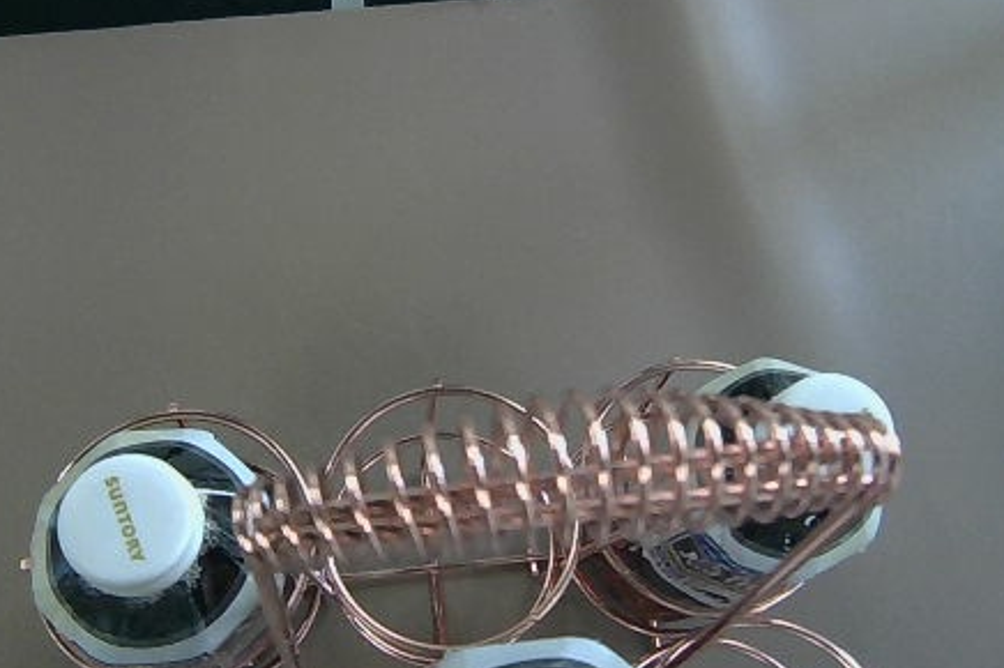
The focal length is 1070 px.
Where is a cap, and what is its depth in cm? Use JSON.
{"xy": [132, 521], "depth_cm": 23.7}
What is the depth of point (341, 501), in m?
0.140
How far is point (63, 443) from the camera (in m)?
0.458
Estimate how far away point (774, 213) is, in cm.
53.8
